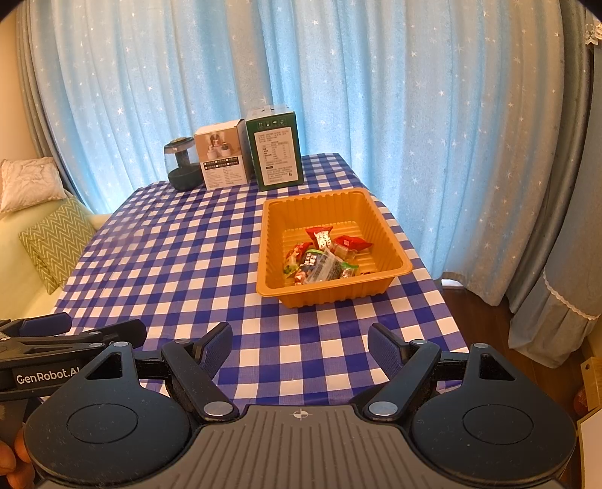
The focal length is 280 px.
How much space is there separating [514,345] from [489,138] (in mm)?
942

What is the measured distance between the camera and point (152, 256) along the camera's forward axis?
1.914 ft

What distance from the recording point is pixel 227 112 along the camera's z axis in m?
1.005

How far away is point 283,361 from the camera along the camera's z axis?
356 millimetres

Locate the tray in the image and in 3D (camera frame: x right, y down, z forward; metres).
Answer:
(391, 241), at (0.142, -0.030, 0.422)

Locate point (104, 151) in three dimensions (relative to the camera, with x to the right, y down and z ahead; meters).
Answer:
(-1.042, -0.580, 1.158)

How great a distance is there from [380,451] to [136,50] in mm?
1366

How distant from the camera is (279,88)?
2.954ft

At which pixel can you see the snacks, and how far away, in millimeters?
[324,256], 459 millimeters

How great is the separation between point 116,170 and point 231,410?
160.5 centimetres

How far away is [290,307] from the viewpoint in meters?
0.425

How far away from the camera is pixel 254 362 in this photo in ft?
1.177

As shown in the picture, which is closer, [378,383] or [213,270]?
[378,383]

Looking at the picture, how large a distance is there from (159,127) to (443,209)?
1.262 meters

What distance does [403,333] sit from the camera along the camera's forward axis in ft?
1.195

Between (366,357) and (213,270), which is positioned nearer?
(366,357)

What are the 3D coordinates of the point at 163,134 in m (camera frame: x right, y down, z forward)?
(-0.603, -0.557, 1.053)

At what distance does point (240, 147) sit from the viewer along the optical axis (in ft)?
2.478

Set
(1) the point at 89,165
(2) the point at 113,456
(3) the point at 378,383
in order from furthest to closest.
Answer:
(1) the point at 89,165 > (3) the point at 378,383 > (2) the point at 113,456
